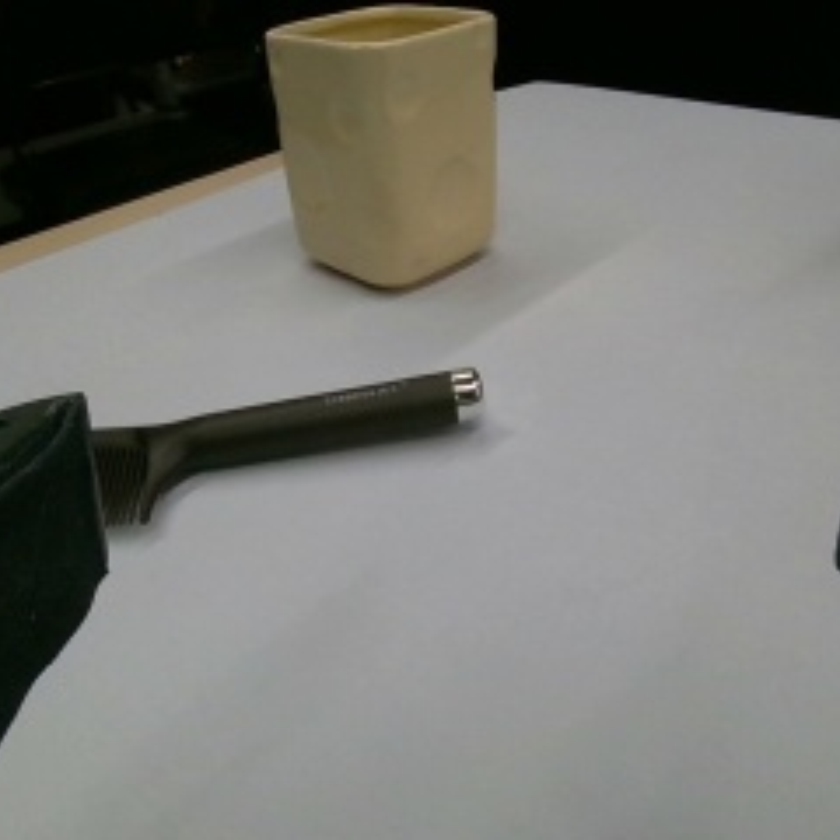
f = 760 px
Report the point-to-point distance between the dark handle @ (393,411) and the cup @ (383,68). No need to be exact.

approximately 14 centimeters

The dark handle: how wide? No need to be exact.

approximately 2 centimeters

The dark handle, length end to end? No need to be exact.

approximately 10 centimeters

